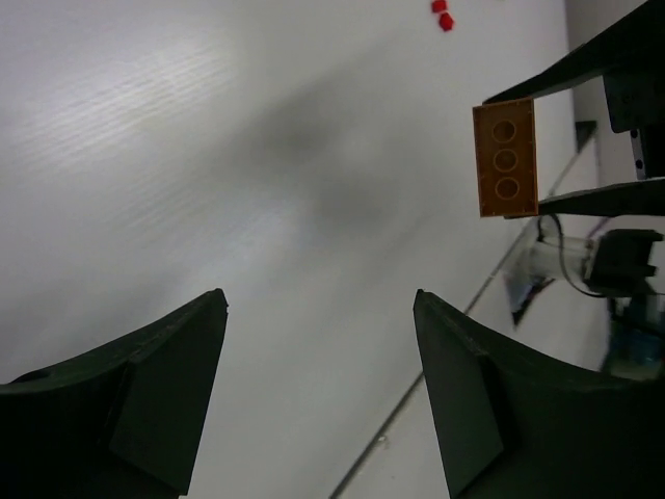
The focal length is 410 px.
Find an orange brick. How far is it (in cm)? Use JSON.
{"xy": [504, 125], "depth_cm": 22.8}
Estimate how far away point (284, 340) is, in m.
0.327
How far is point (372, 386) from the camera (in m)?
0.412
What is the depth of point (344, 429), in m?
0.392
